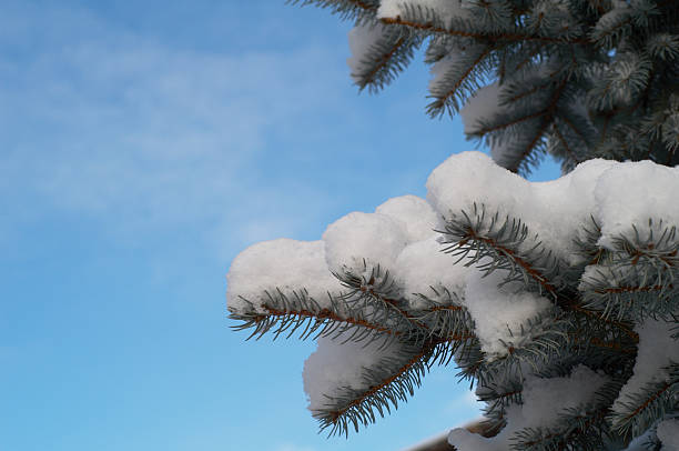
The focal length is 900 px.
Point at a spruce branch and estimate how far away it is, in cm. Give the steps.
Pixel: (504, 249)
Endpoints: (447, 220), (565, 281)
Apparent span = sqrt((565 - 447)^2 + (281 - 220)^2) = 133 px
Physical span ≈ 11.7 cm
Depth = focal length * physical span / apparent span = 900 * 11.7 / 133 = 79.2 cm
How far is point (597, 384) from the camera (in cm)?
103.3
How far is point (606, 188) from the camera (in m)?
0.77
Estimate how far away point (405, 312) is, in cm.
90.9
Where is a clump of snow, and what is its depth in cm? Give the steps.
Pixel: (520, 197)
Endpoints: (427, 181), (594, 210)
Apparent span = sqrt((594 - 427)^2 + (210 - 181)^2) = 169 px
Physical span ≈ 15.4 cm
Depth = focal length * physical span / apparent span = 900 * 15.4 / 169 = 82.0 cm
